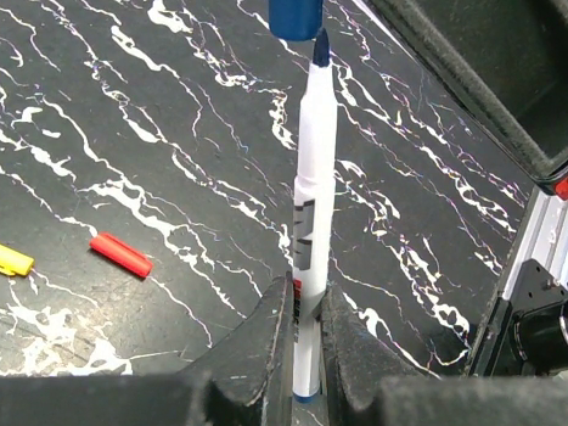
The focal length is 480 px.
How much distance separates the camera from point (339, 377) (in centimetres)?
7.6

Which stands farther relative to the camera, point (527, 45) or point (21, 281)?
point (21, 281)

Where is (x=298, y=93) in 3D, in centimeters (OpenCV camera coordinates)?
(1.5, -11.8, 47.7)

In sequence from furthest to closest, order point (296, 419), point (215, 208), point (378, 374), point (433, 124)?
point (433, 124)
point (215, 208)
point (296, 419)
point (378, 374)

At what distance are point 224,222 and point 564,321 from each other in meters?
0.308

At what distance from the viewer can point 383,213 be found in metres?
0.455

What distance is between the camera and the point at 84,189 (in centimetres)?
34.3

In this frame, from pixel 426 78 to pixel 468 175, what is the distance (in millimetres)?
137

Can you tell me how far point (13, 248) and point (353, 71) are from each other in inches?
14.85

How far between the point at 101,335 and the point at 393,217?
27.9 centimetres

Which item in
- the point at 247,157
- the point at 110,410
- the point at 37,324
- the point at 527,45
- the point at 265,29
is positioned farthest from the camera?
the point at 265,29

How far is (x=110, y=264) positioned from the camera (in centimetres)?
32.6

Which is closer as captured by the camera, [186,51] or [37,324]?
[37,324]

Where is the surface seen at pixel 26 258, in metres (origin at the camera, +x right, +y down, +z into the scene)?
(-0.156, 0.028, 0.297)

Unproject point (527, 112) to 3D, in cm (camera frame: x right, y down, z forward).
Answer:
(5.8, -2.4, 11.0)

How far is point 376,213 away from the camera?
1.480ft

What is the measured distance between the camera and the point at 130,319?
0.316m

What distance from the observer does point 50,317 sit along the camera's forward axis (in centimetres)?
29.7

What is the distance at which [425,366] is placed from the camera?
39.7 cm

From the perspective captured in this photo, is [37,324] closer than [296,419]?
Yes

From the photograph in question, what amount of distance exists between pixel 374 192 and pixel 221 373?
1.301ft

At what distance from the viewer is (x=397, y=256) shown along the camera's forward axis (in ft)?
1.437
